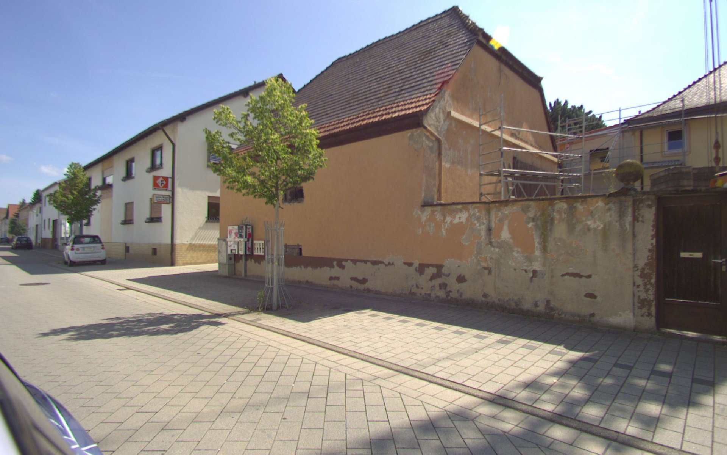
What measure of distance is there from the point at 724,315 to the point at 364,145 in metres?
7.53

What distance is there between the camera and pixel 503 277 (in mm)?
7291

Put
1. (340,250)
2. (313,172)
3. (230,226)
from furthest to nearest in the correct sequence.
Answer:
(230,226)
(340,250)
(313,172)

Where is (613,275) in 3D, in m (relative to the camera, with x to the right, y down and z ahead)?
(4.09, 0.77, 6.04)

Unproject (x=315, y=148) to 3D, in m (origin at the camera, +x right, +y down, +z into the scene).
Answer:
(-0.89, -1.58, 7.84)

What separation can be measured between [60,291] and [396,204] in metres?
9.44

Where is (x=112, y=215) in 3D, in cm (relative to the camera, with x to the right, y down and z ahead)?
(-1702, -72, 2620)

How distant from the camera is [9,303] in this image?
826 centimetres

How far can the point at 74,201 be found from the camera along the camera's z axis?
21.0 meters

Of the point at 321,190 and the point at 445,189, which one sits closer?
the point at 445,189

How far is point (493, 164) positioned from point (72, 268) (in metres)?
19.0

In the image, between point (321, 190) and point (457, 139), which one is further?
point (321, 190)

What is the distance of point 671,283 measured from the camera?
5807 mm

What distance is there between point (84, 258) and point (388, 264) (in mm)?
17538

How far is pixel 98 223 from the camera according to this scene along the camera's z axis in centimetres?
2908

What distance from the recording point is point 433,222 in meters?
8.39

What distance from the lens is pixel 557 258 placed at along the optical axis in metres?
6.65

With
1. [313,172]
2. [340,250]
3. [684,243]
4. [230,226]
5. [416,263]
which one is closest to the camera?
[684,243]

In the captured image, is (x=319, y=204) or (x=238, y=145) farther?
(x=238, y=145)

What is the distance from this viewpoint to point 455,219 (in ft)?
26.2

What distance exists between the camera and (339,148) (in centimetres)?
1053

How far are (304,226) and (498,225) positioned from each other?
596 centimetres

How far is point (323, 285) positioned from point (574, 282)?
6.49 metres
